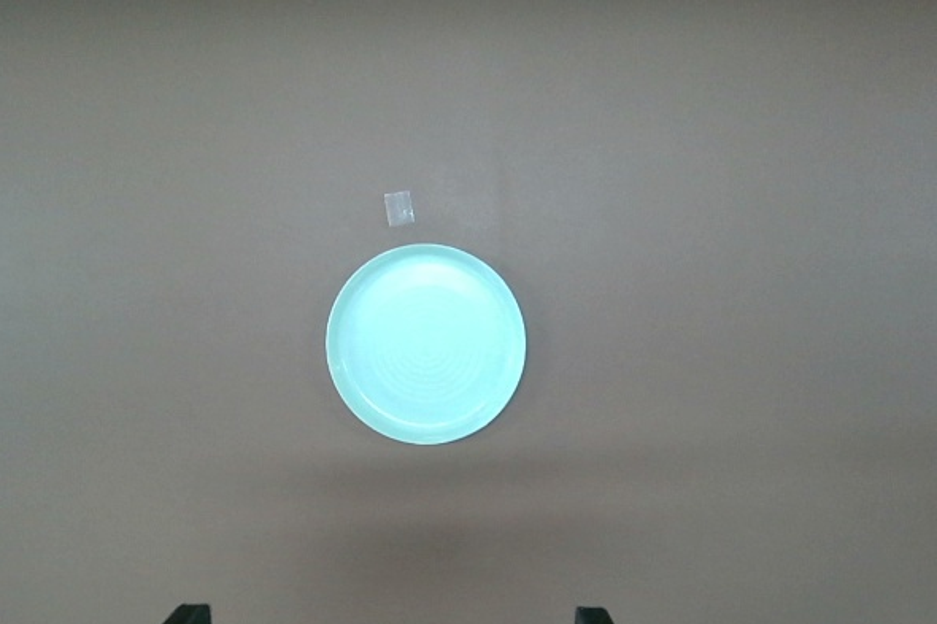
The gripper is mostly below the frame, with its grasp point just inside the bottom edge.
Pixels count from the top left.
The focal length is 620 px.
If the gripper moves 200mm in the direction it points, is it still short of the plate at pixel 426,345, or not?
Yes
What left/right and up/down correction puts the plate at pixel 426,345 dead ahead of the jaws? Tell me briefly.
3mm to the right and 65mm up.
